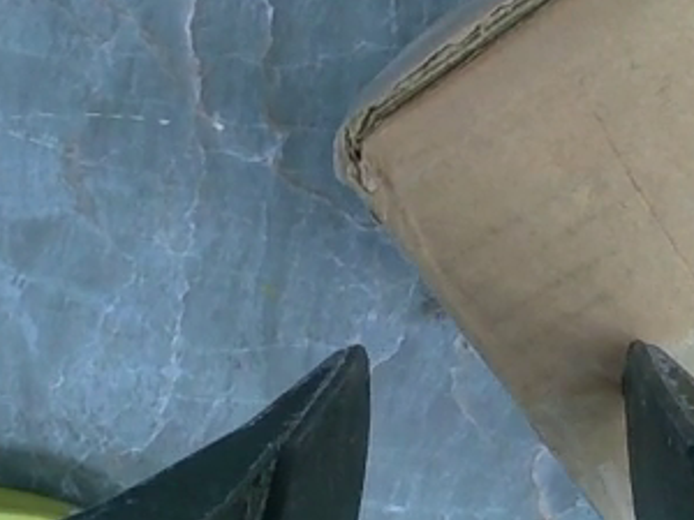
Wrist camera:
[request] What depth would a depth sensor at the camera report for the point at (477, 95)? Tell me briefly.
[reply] It's roughly 0.135 m from the lens.
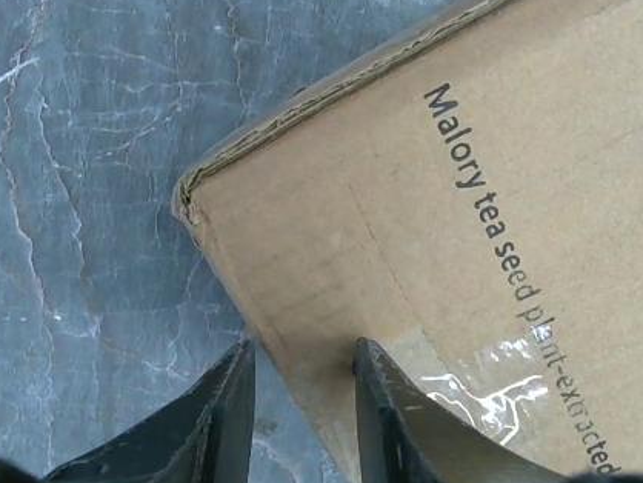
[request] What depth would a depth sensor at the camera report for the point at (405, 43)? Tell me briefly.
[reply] It's roughly 0.135 m from the lens.
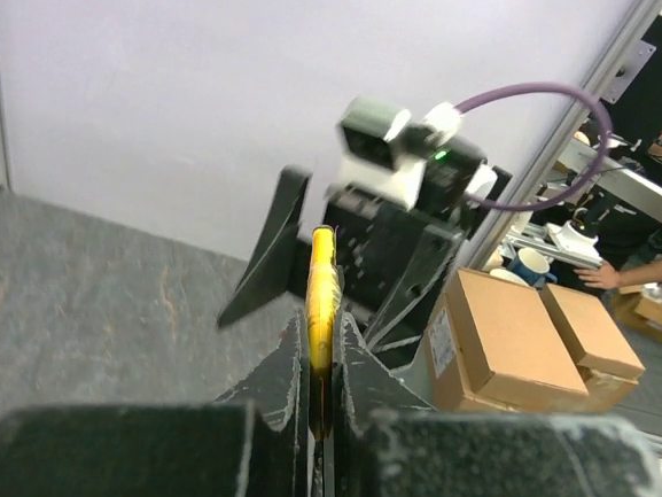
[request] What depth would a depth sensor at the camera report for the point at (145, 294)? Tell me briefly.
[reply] It's roughly 0.817 m from the lens.
